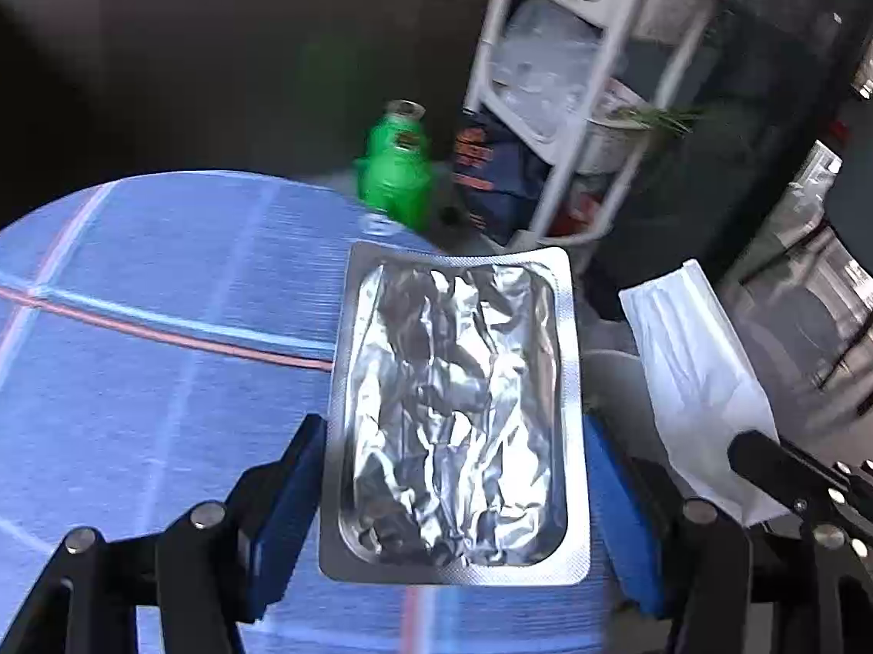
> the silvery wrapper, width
2.6 inches.
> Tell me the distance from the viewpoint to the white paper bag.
6.5 inches.
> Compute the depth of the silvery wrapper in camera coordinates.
4.4 inches.
